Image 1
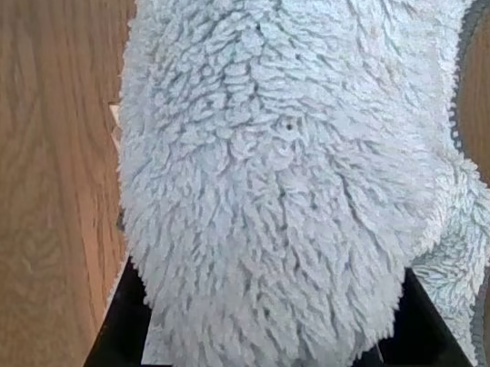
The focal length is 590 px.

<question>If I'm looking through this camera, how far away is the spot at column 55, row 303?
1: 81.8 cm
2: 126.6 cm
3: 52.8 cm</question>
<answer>3</answer>
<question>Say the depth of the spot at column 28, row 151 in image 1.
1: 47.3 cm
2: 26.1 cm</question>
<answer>1</answer>
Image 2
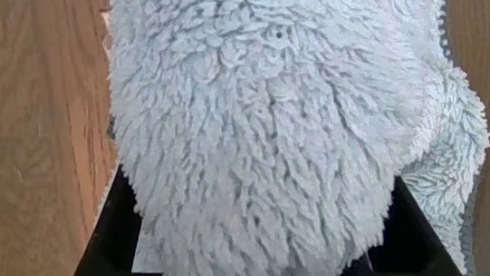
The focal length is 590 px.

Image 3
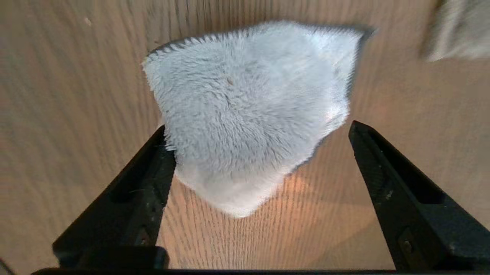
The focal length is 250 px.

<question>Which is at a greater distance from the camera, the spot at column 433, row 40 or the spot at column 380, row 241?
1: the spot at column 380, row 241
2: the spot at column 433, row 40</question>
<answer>1</answer>
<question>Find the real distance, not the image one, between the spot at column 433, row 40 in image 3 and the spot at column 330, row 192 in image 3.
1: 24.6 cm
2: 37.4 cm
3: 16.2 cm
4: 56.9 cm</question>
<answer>3</answer>
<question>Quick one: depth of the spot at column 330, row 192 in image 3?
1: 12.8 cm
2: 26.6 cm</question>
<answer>2</answer>
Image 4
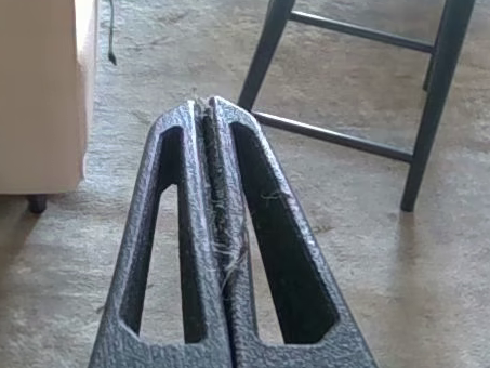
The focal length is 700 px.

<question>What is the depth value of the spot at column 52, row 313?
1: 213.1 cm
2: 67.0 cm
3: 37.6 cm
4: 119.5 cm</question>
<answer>4</answer>
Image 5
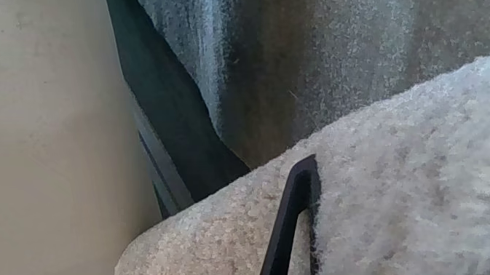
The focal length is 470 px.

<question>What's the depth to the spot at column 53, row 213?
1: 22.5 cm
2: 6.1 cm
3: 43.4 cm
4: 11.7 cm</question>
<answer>1</answer>
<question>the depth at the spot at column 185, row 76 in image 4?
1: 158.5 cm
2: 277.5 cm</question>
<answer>1</answer>
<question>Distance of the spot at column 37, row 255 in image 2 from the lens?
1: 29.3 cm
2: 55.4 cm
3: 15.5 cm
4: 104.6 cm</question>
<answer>2</answer>
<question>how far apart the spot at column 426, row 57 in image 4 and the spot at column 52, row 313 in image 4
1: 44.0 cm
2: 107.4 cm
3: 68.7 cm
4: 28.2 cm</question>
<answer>2</answer>
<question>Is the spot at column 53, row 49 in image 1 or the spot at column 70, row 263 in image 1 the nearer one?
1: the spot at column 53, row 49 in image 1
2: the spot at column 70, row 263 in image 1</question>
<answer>1</answer>
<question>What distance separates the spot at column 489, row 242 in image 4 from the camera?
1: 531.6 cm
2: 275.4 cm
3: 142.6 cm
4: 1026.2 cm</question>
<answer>3</answer>
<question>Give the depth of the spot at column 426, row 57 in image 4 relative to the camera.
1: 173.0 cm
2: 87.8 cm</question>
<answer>1</answer>
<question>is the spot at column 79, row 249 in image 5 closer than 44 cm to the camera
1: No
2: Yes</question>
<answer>2</answer>
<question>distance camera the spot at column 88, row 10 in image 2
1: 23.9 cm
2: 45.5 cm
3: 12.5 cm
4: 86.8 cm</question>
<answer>2</answer>
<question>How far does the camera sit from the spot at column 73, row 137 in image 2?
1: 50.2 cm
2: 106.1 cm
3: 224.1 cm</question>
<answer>1</answer>
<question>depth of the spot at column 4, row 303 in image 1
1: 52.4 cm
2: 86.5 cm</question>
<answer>1</answer>
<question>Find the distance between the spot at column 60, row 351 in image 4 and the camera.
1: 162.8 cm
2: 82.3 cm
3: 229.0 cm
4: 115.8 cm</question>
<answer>4</answer>
